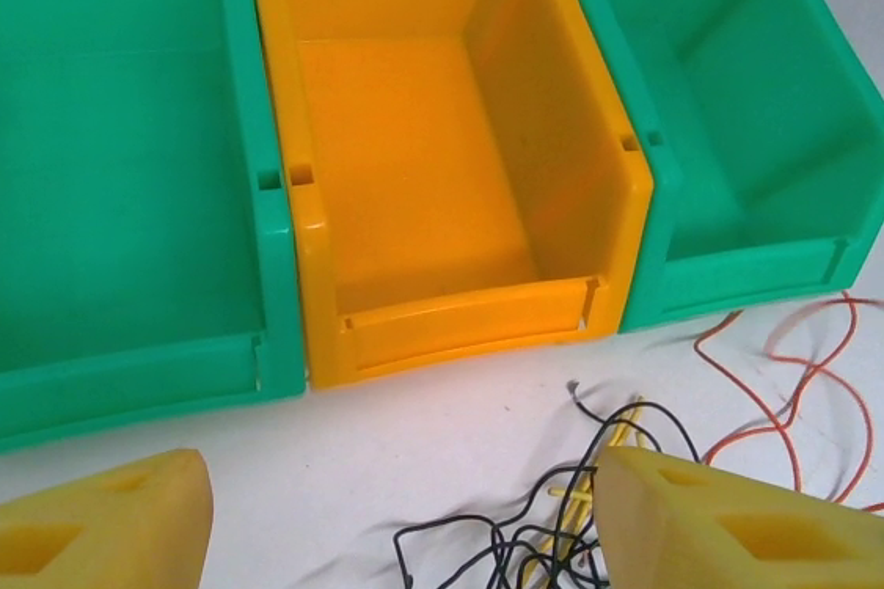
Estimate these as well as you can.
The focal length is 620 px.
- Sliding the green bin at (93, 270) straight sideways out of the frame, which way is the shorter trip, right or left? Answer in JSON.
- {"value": "left"}
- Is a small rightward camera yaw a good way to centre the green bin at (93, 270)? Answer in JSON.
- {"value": "no"}
